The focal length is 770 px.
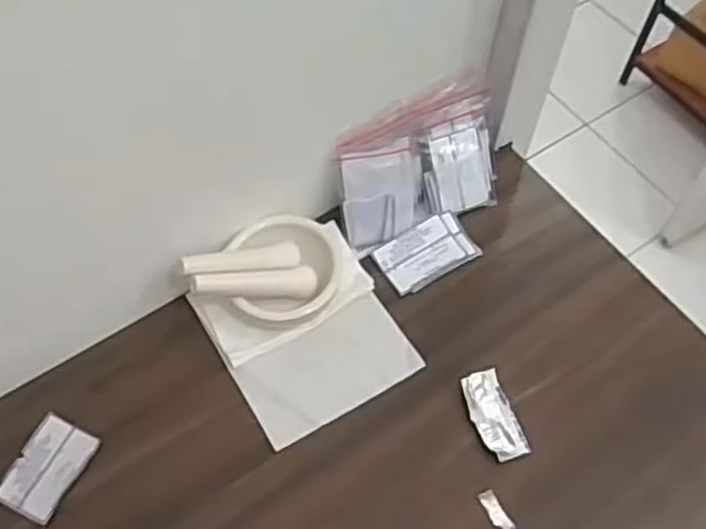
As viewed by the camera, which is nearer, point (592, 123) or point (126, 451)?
point (126, 451)

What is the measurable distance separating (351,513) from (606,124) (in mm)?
1479

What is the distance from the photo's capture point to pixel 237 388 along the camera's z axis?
625 millimetres

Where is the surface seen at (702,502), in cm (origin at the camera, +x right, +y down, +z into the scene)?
(26.5, 18.0, 58.5)

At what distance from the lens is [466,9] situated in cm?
62.1

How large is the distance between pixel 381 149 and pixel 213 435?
27.6 cm

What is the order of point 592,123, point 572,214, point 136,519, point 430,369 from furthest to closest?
point 592,123
point 572,214
point 430,369
point 136,519

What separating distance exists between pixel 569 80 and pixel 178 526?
157.9cm

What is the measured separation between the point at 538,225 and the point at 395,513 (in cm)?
29.3

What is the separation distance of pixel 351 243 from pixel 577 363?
21.8cm

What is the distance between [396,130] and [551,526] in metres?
0.34

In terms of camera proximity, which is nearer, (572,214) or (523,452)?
(523,452)

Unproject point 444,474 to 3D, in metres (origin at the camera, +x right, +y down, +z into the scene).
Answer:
(0.070, 0.161, 0.584)

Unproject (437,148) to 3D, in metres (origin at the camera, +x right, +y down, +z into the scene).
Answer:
(0.074, -0.102, 0.683)

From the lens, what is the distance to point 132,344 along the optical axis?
650 mm

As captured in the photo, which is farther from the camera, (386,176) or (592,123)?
(592,123)

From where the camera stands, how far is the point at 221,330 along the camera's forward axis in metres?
0.65

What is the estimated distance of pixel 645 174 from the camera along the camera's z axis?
1787 mm

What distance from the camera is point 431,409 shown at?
2.010 ft

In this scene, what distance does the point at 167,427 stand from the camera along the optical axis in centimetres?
61.0

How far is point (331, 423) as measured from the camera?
611 mm

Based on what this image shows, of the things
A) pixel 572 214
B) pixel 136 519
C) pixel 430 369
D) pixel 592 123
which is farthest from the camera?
pixel 592 123

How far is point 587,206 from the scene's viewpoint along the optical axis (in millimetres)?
1795
